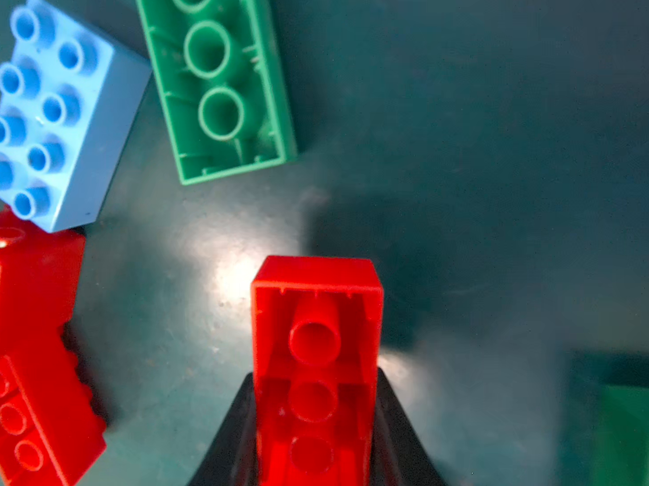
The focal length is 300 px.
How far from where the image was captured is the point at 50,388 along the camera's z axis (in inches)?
4.55

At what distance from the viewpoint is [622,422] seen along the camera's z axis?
10.5cm

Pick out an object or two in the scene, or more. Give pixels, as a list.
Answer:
- red brick (316, 289)

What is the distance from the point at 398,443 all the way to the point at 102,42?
4.93 inches

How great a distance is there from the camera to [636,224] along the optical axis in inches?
3.88

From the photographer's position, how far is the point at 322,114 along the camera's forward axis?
97mm

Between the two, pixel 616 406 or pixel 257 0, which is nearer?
pixel 257 0

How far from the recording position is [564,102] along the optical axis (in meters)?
0.091

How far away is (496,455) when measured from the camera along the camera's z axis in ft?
0.402

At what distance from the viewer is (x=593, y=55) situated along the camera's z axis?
8.8cm

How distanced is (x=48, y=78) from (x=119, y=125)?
22 millimetres

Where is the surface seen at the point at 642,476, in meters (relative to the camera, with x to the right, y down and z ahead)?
(0.091, 0.063, 0.101)

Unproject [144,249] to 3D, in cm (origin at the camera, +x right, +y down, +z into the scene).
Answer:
(-7.2, 0.2, 11.5)

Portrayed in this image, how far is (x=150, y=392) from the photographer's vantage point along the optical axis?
13.2 centimetres

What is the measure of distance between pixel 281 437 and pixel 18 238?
0.105m

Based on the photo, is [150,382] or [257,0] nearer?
[257,0]

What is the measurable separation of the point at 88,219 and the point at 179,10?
79 mm

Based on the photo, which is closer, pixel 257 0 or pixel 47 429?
pixel 257 0
